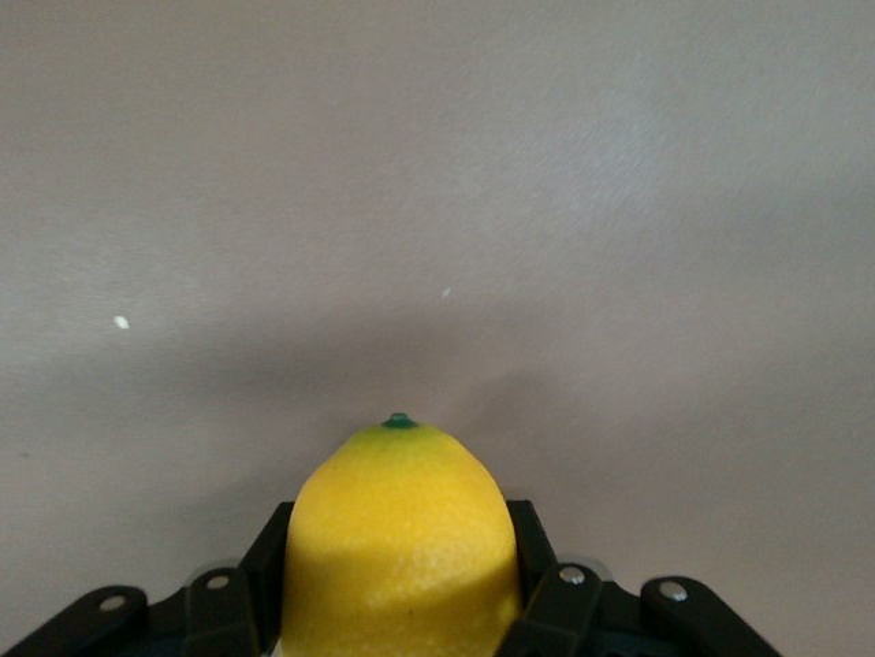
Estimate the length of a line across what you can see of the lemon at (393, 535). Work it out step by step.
Actual span ≈ 5.5 cm
Edges: (287, 535), (513, 535)
Span in the image = 513 − 287 = 226 px
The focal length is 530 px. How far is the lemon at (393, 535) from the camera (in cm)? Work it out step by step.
Distance from the camera = focal length × actual span / span in the image = 530 × 5.5 / 226 = 12.9 cm
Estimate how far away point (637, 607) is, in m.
0.107
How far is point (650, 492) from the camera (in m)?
0.192
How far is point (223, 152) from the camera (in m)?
0.179
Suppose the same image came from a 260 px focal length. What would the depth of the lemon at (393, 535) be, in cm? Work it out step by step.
Distance from the camera = focal length × actual span / span in the image = 260 × 5.5 / 226 = 6.3 cm
